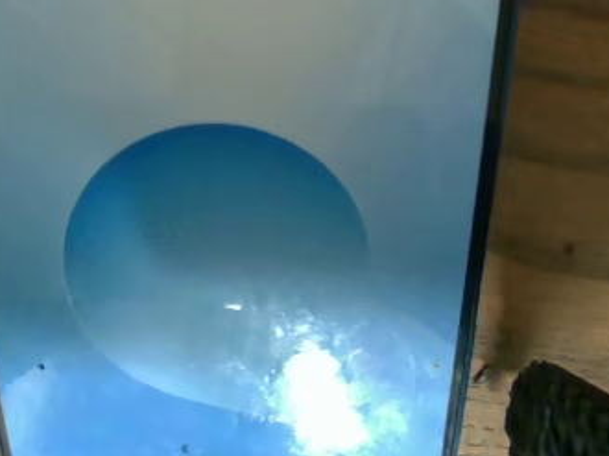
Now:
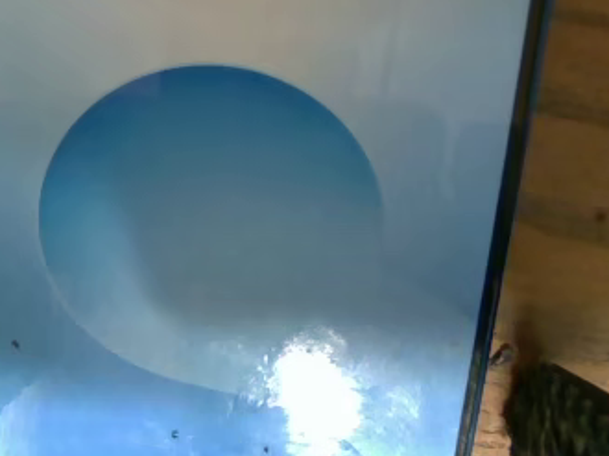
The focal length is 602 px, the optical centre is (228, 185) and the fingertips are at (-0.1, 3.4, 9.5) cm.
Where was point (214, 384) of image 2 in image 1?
[220, 403]
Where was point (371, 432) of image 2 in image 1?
[364, 446]
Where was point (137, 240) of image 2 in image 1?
[152, 272]
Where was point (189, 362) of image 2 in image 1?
[195, 383]
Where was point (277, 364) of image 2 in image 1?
[277, 384]
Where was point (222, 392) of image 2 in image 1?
[227, 410]
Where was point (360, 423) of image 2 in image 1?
[353, 437]
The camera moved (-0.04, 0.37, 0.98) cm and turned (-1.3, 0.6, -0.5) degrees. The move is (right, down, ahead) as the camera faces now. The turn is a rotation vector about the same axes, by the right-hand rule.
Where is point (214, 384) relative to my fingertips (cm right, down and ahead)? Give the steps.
Same point in image 1: (220, 403)
Lens distortion: small
Without the rotation = (220, 403) rotated by (1.3, -0.6, 0.5) degrees = (212, 388)
Shift in y = 388 − 384 = 4 px, too small to triangulate
Depth by eye ≈ 8.4 cm
Right of the camera = (x − centre x) × depth ÷ focal length = (214 − 228) × 8.4 ÷ 602 = -0.2 cm
Down from the camera = (y − centre y) × depth ÷ focal length = (384 − 185) × 8.4 ÷ 602 = 2.8 cm
Offset = (right, down, depth) − fingertips = (-0.2, 2.8, 8.4) − (-0.1, 3.4, 9.5) = (-0.1, -0.6, -1.1) cm
Between the fingers? maybe
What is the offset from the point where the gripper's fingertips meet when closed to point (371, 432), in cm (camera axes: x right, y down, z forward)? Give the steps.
Same point in image 1: (364, 446)
Lens distortion: small
Without the rotation = (364, 446) rotated by (1.3, -0.6, 0.5) degrees = (354, 430)
Shift in x = 354 − 371 = -17 px
Pixels from centre = 354 − 228 = 126 px
Depth = (focal length × move right − pixels from centre × move ahead) ÷ shift = (602 × (-0.04) − 126 × 0.98) ÷ (-17) = (-24.08 − 123.48) ÷ (-17) = -147.56 ÷ (-17) = 8.7 cm
Right of the camera = (x − centre x) × depth ÷ focal length = (371 − 228) × 8.7 ÷ 602 = 2.1 cm
Down from the camera = (y − centre y) × depth ÷ focal length = (432 − 185) × 8.7 ÷ 602 = 3.6 cm
Offset = (right, down, depth) − fingertips = (2.1, 3.6, 8.7) − (-0.1, 3.4, 9.5) = (2.2, 0.2, -0.8) cm
Between the fingers? maybe
